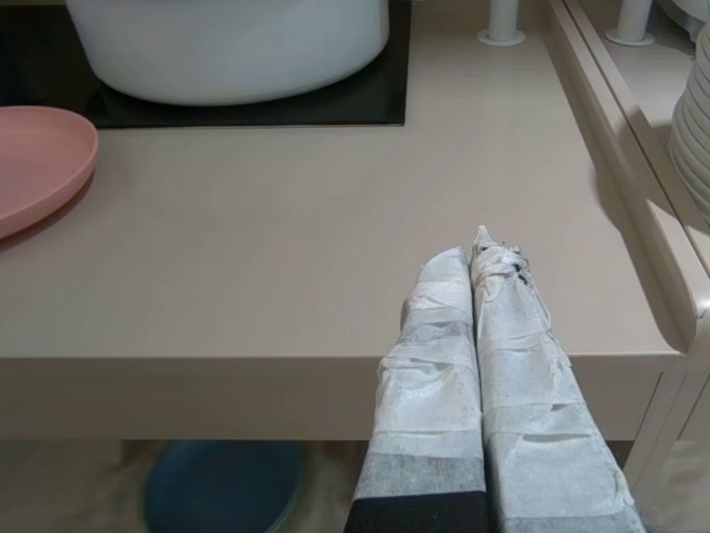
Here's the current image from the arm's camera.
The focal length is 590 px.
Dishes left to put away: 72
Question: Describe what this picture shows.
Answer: A gripper with fingers wrapped in whitish tape reaches over a beige counter that holds a pink dish and a white pot on a black panel, with a blue round item below.

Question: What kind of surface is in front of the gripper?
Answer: It is a plain, light beige countertop.

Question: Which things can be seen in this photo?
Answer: pink dish, white pot, black panel, blue round item, stacked white dishes, taped gripper fingers

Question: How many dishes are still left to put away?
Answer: There are 72 dishes left to put away.

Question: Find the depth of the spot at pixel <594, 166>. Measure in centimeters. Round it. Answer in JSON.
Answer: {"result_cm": 42}

